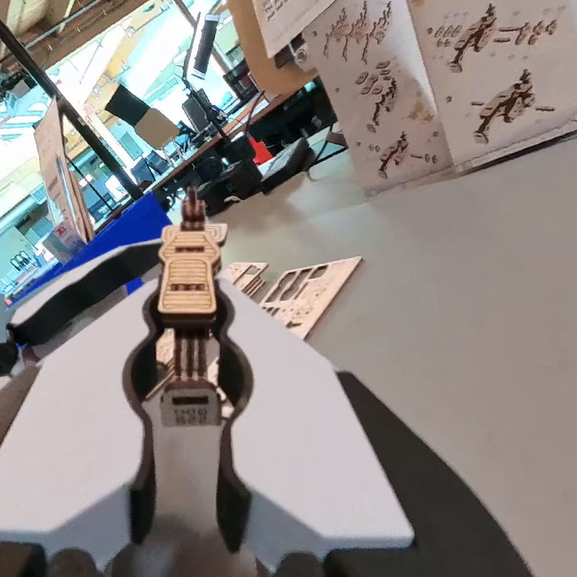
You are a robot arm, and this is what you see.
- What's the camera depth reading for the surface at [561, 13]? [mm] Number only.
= 326
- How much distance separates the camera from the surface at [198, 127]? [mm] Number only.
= 3939
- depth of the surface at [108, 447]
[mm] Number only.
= 69
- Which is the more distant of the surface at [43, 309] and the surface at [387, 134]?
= surface at [387, 134]
